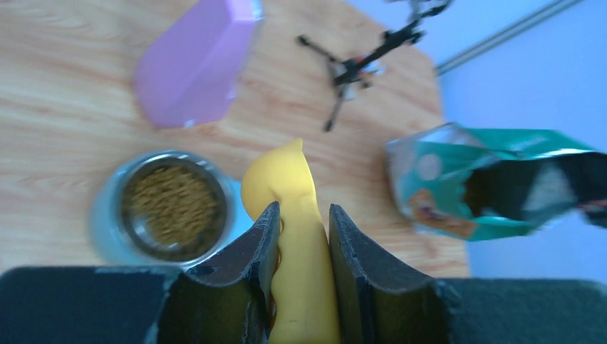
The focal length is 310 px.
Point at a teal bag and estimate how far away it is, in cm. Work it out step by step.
Position in the image: (485, 182)
Edges: (496, 129), (496, 238)
Apparent span = 238 - 129 = 109 px
Physical span ~ 14.6 cm
Distance from the camera = focal length * physical span / apparent span = 310 * 14.6 / 109 = 41.5 cm
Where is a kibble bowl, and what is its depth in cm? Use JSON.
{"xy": [125, 243], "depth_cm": 30.8}
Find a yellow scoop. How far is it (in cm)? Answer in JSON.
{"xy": [277, 179], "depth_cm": 17.0}
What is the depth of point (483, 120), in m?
0.883
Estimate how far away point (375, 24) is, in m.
0.811
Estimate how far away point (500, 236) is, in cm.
39.1
